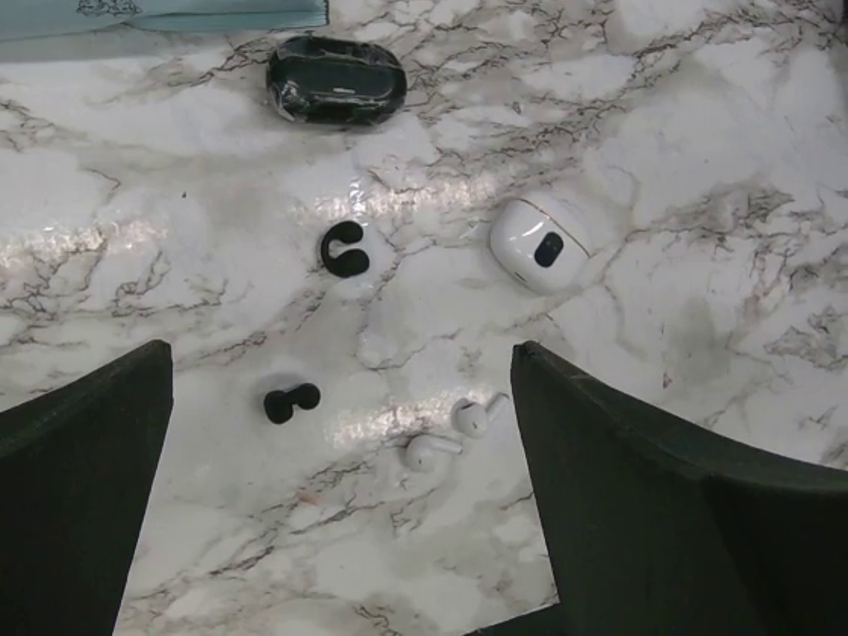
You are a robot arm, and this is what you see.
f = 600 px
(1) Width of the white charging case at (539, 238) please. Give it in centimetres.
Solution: 5.1
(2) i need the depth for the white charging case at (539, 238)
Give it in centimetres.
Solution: 29.9
